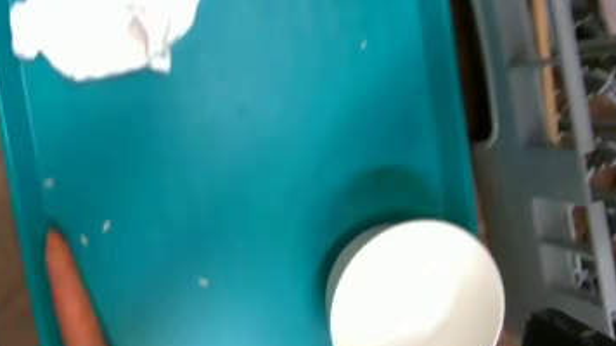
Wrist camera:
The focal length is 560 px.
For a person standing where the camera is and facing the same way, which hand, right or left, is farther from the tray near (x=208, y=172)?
right
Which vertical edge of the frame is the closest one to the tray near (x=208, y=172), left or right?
left
